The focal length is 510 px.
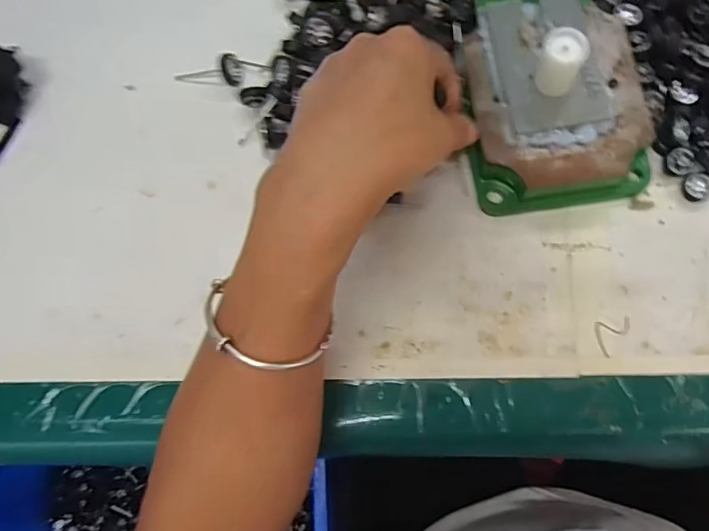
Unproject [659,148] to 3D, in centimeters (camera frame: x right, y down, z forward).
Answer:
(20.8, -8.0, 32.5)

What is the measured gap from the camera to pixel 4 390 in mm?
350

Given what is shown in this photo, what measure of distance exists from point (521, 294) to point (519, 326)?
0.070 feet

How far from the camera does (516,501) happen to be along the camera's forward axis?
0.447 metres

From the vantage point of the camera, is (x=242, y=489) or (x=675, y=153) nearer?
(x=242, y=489)

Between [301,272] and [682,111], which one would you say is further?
[682,111]

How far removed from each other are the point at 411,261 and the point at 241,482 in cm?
16.4

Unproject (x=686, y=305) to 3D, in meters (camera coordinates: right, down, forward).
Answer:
(0.215, 0.026, 0.303)

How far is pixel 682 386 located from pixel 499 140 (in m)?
0.192

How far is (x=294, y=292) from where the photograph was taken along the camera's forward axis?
9.13 inches

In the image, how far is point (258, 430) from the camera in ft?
0.840

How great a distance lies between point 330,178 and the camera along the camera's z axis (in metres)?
0.220

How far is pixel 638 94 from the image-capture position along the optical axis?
31.1 centimetres

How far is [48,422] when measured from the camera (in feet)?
1.120

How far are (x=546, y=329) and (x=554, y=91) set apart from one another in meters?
0.147

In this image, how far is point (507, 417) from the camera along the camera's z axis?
0.999ft

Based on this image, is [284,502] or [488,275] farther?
[488,275]

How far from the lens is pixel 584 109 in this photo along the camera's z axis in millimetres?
304

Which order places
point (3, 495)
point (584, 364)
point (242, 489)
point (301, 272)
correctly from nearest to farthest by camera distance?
1. point (301, 272)
2. point (242, 489)
3. point (584, 364)
4. point (3, 495)

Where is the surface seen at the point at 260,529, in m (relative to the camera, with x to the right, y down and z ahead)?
(-0.045, 0.133, 0.263)

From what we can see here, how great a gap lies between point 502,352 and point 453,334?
0.033m

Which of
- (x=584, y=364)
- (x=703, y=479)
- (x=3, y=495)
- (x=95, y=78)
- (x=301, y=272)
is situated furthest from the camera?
(x=3, y=495)

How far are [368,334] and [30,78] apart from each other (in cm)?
29.2
